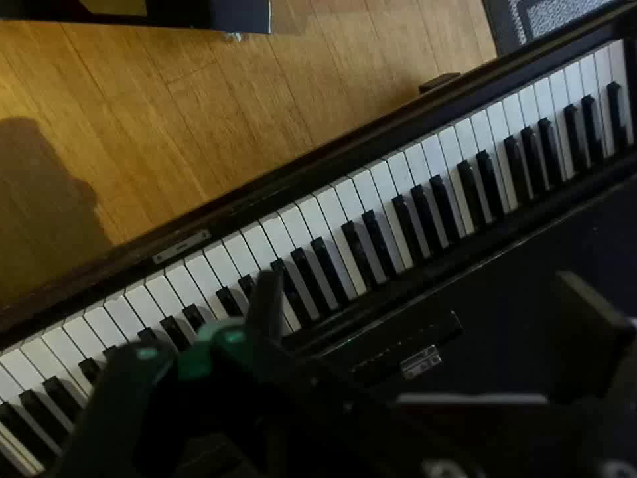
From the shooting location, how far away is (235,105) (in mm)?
1223

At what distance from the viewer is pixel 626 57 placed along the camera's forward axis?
62.5 cm

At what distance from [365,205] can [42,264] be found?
959mm

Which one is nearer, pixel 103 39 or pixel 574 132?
pixel 574 132

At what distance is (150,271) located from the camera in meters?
0.538

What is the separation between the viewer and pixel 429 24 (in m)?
1.303

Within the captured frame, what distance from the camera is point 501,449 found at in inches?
3.33

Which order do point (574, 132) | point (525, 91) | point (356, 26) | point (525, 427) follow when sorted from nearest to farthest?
point (525, 427) < point (525, 91) < point (574, 132) < point (356, 26)

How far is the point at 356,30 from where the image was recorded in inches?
49.47

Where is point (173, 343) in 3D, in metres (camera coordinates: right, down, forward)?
(-0.165, 0.119, 0.556)

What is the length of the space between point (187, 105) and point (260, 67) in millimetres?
204

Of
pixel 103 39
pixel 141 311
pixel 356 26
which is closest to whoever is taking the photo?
pixel 141 311

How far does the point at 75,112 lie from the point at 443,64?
95.0cm

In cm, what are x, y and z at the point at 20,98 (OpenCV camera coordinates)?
(-66.4, -31.3, 108.9)

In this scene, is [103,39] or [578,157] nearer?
[578,157]

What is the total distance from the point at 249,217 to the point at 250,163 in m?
0.742

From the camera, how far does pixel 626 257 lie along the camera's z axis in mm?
567

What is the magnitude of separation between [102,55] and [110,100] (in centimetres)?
9.9

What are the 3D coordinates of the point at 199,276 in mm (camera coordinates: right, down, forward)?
(-132, 42, 542)

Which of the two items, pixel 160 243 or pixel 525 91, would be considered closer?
pixel 160 243

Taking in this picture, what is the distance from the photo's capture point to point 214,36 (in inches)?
45.92

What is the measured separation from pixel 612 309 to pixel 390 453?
0.091 metres

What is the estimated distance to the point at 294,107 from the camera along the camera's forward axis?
126.6 cm
